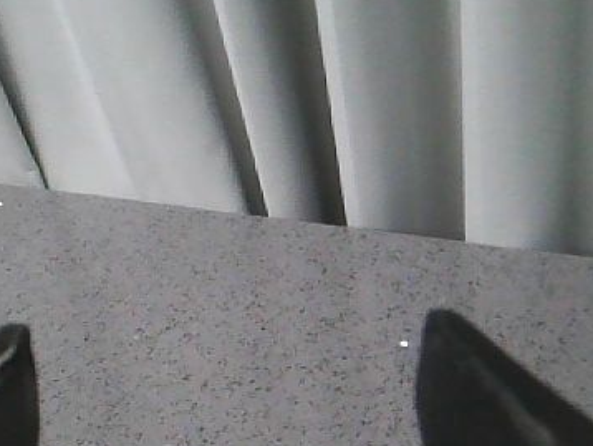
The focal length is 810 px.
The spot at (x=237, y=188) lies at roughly sixty-two centimetres from the camera.
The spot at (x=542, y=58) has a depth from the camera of forty-seven centimetres.
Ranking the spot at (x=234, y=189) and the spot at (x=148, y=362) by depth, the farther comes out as the spot at (x=234, y=189).
